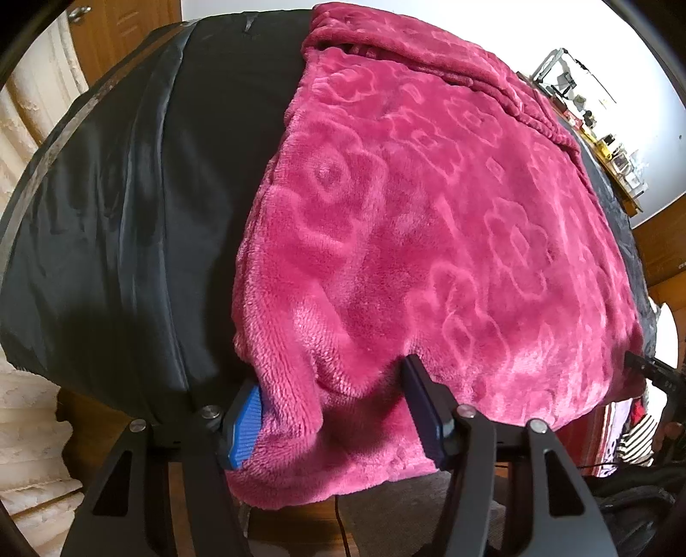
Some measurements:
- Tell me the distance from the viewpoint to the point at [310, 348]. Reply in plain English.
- The distance from the camera to the point at [310, 348] is 98 millimetres.
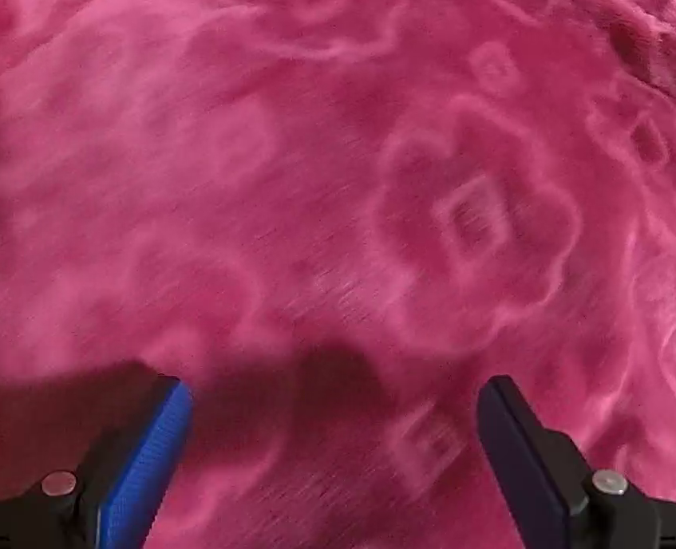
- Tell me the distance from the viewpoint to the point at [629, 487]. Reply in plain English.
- The distance from the camera to the point at [629, 487] is 72 millimetres.
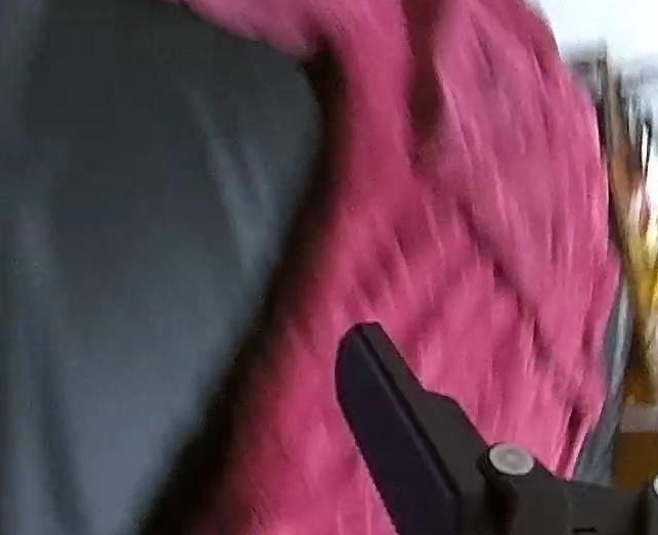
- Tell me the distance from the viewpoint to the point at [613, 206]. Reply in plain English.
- The distance from the camera to the point at [613, 206] is 1692 millimetres.
